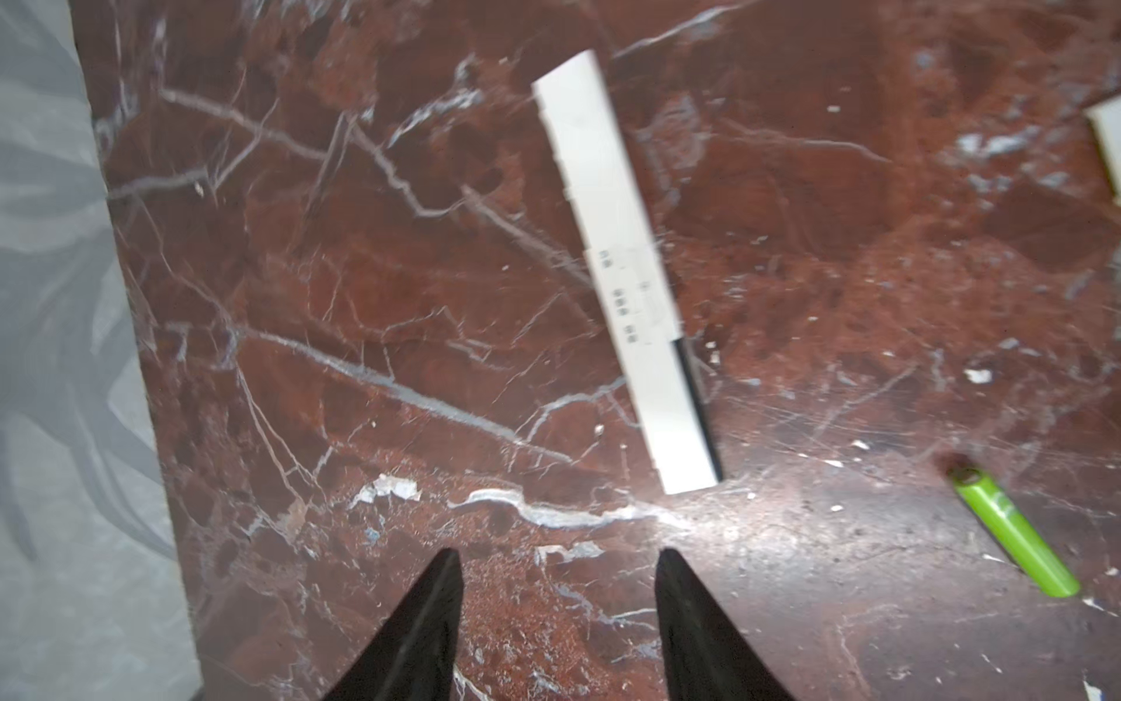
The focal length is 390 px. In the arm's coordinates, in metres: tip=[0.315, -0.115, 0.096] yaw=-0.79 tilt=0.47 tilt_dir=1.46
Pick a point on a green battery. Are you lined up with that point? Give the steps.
Green battery: pixel (975, 485)
Going straight down, the gripper lands at: (615, 445)
Error right in the picture ≈ 0.124 m
Error up in the picture ≈ 0.003 m
Picture right, in the arm's axes = (cos(yaw), sin(yaw)) = (cos(-0.79), sin(-0.79)) = (0.704, -0.710)
Picture up, in the arm's axes = (-sin(yaw), cos(yaw)) = (0.710, 0.704)
Move = error right · picture right + error up · picture up = 0.124 · (0.704, -0.710) + 0.003 · (0.710, 0.704) = (0.089, -0.086) m
Goal = tip + move = (0.315, -0.115) + (0.089, -0.086) = (0.404, -0.201) m
Distance to move = √(0.089² + (-0.086)²) = 0.124 m
Lined up (within 0.02 m)? 0.124 ≥ 0.02, so no
